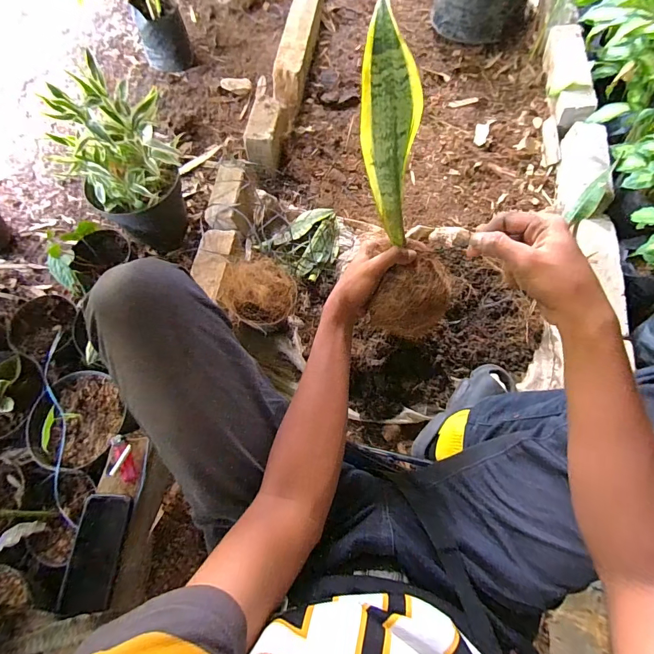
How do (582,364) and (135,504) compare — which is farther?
(135,504)

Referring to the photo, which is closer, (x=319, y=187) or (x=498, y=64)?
(x=319, y=187)

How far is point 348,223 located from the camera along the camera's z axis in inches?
41.39

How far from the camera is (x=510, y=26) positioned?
1.30 metres

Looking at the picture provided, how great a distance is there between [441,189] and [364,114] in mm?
811

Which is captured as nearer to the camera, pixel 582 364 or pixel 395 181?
pixel 582 364

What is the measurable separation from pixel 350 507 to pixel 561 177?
1.02 meters

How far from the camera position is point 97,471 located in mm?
687

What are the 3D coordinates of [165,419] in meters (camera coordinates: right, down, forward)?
(-0.169, 0.096, 0.402)

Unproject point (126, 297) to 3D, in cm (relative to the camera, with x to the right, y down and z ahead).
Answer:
(-20.1, -3.0, 38.6)

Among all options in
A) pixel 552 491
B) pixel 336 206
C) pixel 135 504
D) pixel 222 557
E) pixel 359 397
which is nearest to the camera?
pixel 222 557

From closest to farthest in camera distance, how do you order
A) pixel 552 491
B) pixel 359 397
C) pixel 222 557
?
pixel 222 557
pixel 552 491
pixel 359 397

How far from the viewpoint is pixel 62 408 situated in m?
0.74

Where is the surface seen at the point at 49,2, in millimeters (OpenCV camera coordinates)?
(-1002, -1170, 1387)

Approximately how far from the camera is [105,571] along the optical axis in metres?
0.59

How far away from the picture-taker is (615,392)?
326mm

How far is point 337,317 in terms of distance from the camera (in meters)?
0.48

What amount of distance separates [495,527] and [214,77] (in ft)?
4.92

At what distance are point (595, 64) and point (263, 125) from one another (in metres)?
0.94

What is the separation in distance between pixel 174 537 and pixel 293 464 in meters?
0.51

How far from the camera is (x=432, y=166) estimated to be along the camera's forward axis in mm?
1152

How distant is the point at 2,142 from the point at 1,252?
62.3 centimetres

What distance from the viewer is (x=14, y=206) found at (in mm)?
1082
